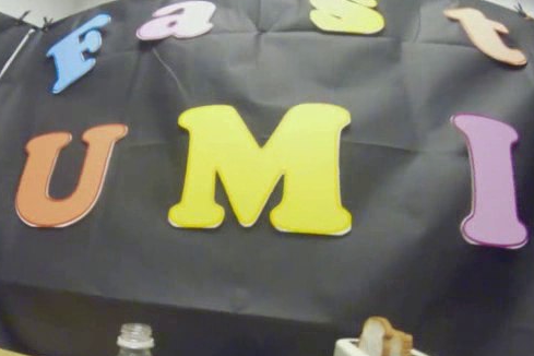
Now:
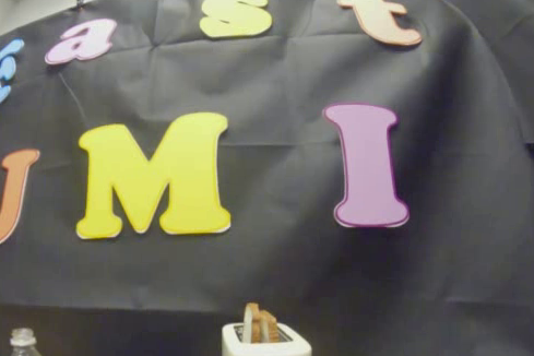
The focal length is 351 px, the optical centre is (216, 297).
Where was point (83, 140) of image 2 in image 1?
[184, 118]
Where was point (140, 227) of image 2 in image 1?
[246, 220]
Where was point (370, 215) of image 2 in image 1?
[494, 233]
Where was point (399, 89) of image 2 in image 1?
[513, 106]
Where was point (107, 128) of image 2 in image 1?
[213, 108]
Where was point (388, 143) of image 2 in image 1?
[511, 160]
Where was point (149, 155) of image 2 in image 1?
[261, 142]
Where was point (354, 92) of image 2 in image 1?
[473, 104]
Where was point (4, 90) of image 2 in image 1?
[88, 62]
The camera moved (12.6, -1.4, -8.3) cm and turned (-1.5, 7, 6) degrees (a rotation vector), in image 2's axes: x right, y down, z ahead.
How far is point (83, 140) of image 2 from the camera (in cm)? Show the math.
Same point in image 1: (184, 118)
Lens distortion: too large to triangulate
Estimated depth: about 76.0 cm
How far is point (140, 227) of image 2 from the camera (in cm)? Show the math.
Same point in image 1: (246, 220)
Lens distortion: too large to triangulate
Estimated depth: about 74.2 cm
